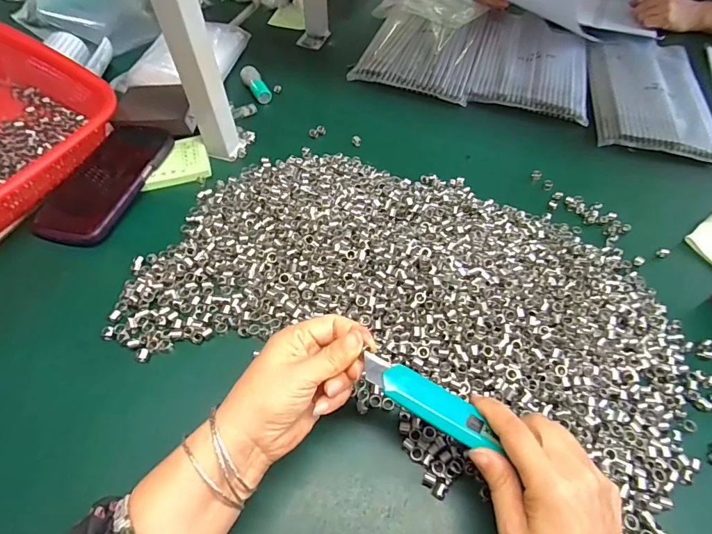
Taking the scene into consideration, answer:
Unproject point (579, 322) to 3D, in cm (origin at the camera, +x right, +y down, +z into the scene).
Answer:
(21.1, 5.3, 37.7)

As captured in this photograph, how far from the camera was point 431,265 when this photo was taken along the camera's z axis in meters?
0.394

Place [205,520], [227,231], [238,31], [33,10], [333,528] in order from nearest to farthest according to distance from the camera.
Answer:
[205,520] → [333,528] → [227,231] → [238,31] → [33,10]

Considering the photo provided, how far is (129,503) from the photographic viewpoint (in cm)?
26.2

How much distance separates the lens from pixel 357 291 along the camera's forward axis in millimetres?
402

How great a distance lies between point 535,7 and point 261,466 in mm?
792

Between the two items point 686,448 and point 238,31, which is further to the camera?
point 238,31

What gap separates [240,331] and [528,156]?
0.435 metres

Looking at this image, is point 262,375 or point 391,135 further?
point 391,135

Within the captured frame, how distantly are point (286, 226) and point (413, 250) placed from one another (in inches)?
5.48

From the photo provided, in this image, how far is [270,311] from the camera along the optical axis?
406mm

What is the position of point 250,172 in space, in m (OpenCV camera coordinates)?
(-0.125, -0.114, 0.526)

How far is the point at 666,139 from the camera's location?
0.553m

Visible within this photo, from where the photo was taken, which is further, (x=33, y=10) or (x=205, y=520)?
(x=33, y=10)

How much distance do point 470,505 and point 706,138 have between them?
60.9cm

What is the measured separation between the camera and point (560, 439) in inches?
10.07

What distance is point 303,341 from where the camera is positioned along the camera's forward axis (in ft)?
0.980

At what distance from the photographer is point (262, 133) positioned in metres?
0.584

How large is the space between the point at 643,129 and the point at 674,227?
0.183 meters

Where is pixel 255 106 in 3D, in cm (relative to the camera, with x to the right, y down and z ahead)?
(-13.9, -22.7, 61.3)

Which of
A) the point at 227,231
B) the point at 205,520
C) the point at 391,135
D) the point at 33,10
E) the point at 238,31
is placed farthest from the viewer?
the point at 33,10

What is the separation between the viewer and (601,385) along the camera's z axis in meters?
0.348

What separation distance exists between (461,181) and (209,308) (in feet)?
1.057
